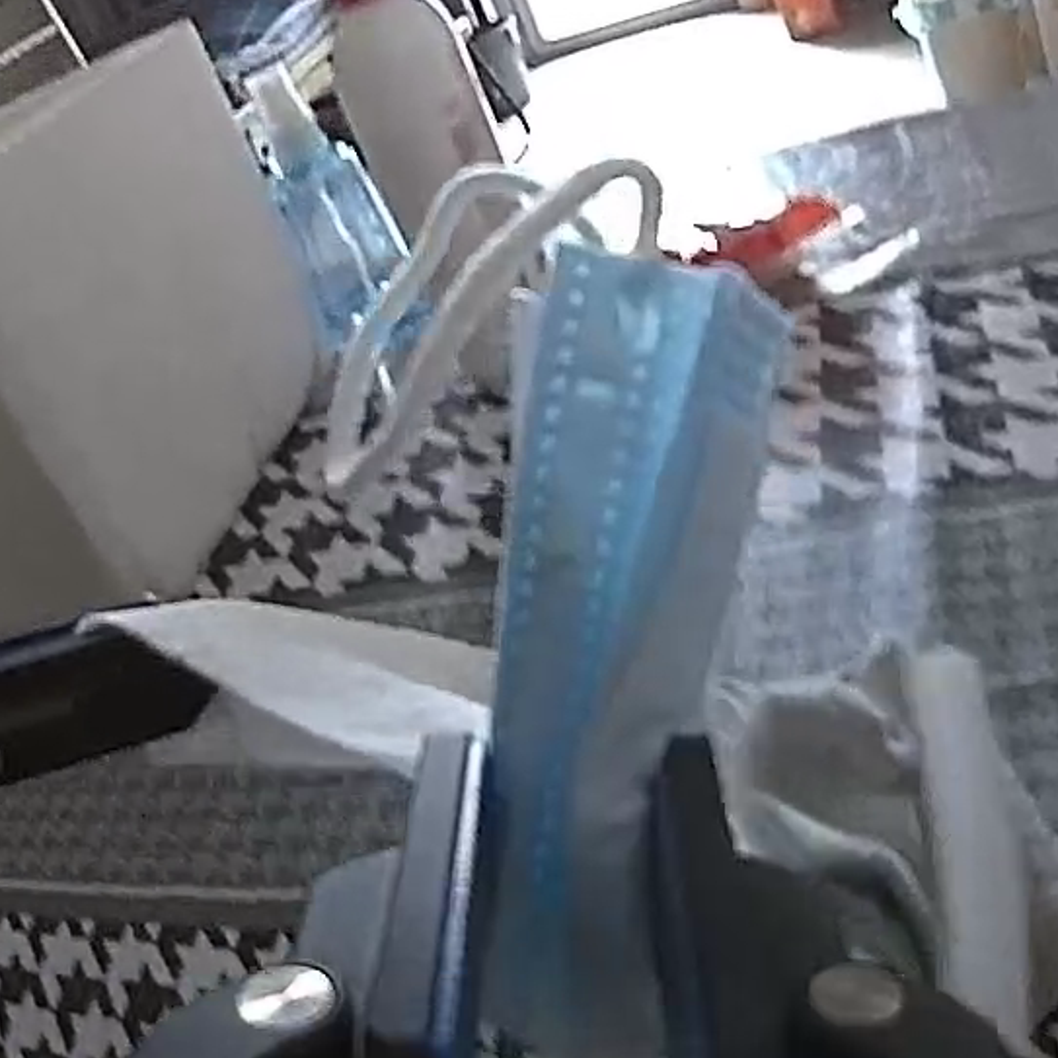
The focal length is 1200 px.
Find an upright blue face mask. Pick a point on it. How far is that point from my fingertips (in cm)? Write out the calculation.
Where the fingertips would meet: pixel (572, 793), depth: about 12.9 cm
Upright blue face mask: pixel (632, 540), depth: about 10.5 cm
Forward = object depth - fingertip depth = 10.5 - 12.9 = -2.4 cm
Right of the fingertips: about 0.5 cm
Down from the fingertips: about -3.0 cm
Straight-line distance = sqrt(forward^2 + right^2 + down^2) = sqrt((-2.4)^2 + 0.5^2 + (-3.0)^2) = 3.9 cm
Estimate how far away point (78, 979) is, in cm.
26.1
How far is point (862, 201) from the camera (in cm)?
45.8
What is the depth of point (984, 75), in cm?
236.3
